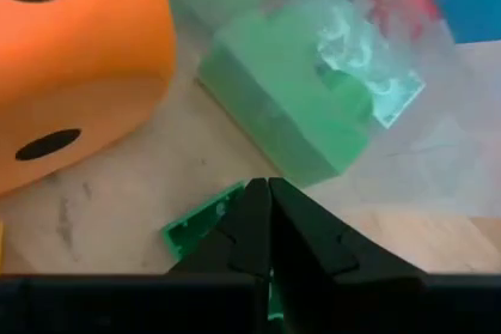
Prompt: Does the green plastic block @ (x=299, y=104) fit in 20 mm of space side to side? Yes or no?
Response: No.

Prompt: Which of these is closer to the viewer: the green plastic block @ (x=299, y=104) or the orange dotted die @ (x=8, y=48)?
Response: The orange dotted die.

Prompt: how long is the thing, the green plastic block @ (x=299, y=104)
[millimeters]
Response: 65 mm.

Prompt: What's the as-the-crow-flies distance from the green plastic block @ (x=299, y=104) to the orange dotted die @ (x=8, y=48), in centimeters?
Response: 9.4 cm.

